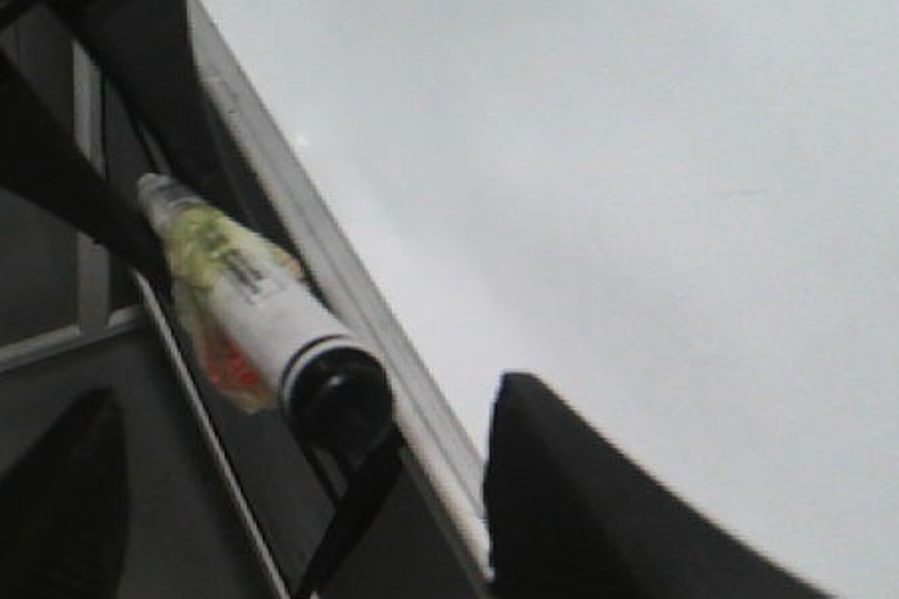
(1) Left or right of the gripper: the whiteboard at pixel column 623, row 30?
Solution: Right
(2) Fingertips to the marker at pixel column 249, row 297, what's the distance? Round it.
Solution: 0.04 meters
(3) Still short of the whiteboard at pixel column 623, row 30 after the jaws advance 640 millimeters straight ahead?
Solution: No
